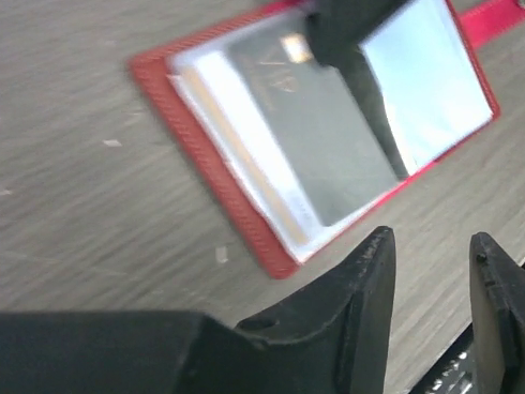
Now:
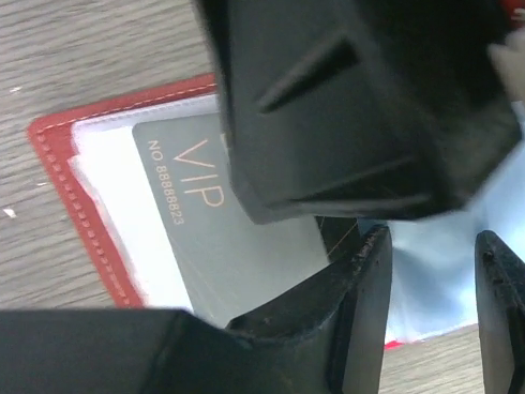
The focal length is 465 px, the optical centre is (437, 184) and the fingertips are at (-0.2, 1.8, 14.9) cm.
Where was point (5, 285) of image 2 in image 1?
[117, 208]
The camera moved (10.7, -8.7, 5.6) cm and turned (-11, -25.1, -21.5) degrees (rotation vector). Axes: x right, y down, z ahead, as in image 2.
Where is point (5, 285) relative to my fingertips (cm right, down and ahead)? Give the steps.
Same point in image 1: (117, 208)
Lens distortion: small
With the camera's turn undone = (117, 208) rotated by (11, 25.1, 21.5) degrees = (378, 54)
Disparity in x = 378 - 5 = 373 px
Pixels from centre = 378 - 437 = -59 px
Depth = (focal length * move right - pixels from centre * move ahead) / disparity = (465 * 10.7 - (-59) * 5.6) / 373 = (4975.5 - (-330.4)) / 373 = 5305.9 / 373 = 14.2 cm
Right of the camera: about -13.4 cm
Down from the camera: about 3.1 cm
From the fingertips = (right, down, depth) - fingertips = (-13.4, 3.1, 14.2) - (-0.2, 1.8, 14.9) = (-13.2, 1.3, -0.7) cm
Between the fingers? no
